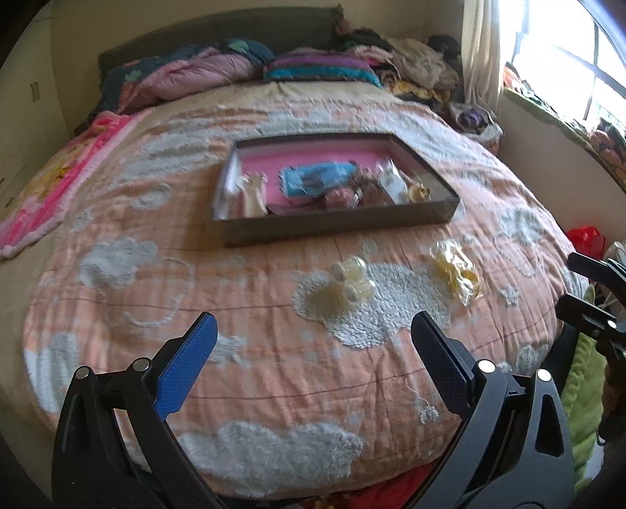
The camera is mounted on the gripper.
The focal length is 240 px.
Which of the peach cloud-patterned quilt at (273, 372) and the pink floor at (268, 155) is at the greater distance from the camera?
The pink floor is farther.
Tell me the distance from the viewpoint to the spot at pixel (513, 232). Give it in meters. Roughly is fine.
Estimated at 0.29 m.
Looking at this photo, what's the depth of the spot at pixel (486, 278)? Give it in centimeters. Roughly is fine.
It's about 23 cm away.
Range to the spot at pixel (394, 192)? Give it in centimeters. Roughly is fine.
I'd estimate 27 cm.
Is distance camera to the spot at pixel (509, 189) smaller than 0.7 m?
yes
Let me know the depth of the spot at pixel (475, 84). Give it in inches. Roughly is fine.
Close to 46 in.
